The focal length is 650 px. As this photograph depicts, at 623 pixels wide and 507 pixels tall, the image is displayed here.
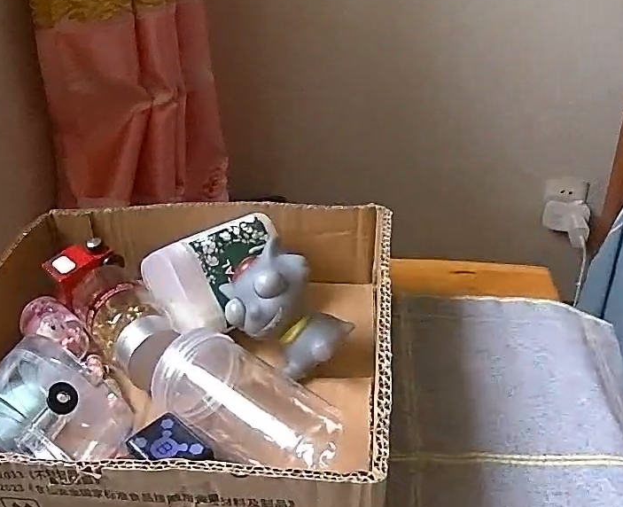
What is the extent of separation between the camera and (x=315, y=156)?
48.02 inches

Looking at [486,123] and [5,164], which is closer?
[5,164]

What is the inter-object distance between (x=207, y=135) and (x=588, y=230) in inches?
27.74

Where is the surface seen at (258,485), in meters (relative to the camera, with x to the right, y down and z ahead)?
(-0.021, 0.089, 0.243)

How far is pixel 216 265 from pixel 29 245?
0.146m

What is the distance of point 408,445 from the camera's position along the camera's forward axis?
360 millimetres

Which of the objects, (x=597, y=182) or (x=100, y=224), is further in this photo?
(x=597, y=182)

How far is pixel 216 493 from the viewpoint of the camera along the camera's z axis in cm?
24.7

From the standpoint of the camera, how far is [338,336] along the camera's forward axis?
0.368 meters

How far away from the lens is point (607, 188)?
1105 mm

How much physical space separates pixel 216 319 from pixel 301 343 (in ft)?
0.187

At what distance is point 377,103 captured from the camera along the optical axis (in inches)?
45.74

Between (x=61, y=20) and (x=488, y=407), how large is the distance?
704 millimetres

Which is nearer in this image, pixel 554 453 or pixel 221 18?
pixel 554 453

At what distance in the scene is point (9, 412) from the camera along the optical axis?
0.291 m

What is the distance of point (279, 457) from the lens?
0.307 m

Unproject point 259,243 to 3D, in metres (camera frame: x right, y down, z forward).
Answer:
(-0.033, -0.007, 0.421)

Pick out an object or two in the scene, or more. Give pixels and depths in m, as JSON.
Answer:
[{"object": "grey rhino toy", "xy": [275, 303], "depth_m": 0.363}]
